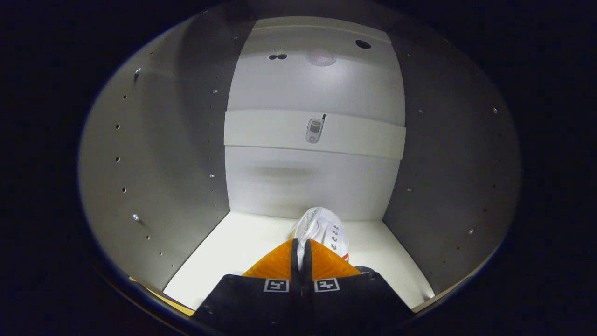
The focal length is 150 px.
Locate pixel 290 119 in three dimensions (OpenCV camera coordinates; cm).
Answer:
(-2.1, -10.7, 24.4)

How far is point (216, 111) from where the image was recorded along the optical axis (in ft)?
0.696

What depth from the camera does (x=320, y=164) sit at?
0.878ft

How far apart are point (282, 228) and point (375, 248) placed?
0.578 feet

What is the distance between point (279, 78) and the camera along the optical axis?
223 millimetres

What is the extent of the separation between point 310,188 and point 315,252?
0.593 ft

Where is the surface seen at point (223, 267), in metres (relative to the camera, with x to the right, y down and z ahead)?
(-0.107, 0.147, 0.151)

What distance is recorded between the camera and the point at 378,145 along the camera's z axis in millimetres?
251

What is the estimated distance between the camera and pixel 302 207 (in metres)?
0.297

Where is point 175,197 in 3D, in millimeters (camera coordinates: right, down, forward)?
(-159, 33, 141)

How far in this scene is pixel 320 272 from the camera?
8.0cm

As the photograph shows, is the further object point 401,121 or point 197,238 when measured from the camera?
point 401,121

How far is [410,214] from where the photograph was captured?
20.4cm

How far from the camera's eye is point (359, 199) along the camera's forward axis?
288mm

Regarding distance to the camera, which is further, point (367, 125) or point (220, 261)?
point (367, 125)

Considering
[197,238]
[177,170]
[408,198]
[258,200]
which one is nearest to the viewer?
[177,170]

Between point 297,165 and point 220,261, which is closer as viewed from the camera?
point 220,261

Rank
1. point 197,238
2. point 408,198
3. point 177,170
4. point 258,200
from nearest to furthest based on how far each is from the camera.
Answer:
point 177,170
point 197,238
point 408,198
point 258,200

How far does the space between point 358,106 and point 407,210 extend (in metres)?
0.229

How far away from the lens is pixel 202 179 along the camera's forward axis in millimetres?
205

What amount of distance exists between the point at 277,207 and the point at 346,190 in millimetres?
144

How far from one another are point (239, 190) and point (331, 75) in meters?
0.307

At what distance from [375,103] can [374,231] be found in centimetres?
28.2
